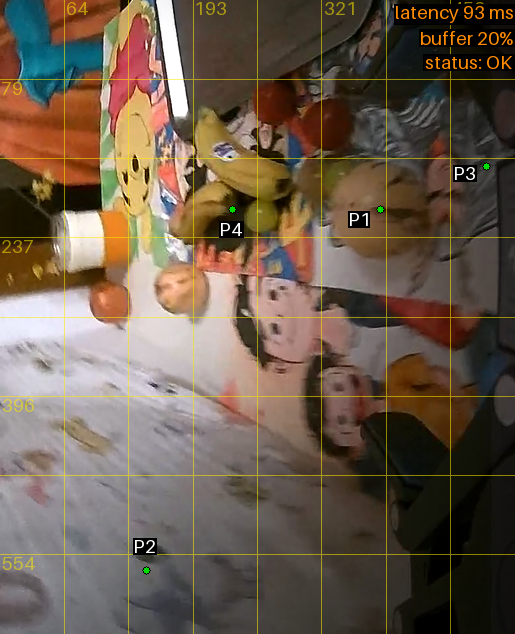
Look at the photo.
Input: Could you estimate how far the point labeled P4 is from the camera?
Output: Approximately 39.7 cm.
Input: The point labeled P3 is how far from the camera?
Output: Approximately 20.2 cm.
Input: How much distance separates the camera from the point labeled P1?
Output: Approximately 22.1 cm.
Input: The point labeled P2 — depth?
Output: Approximately 21.3 cm.
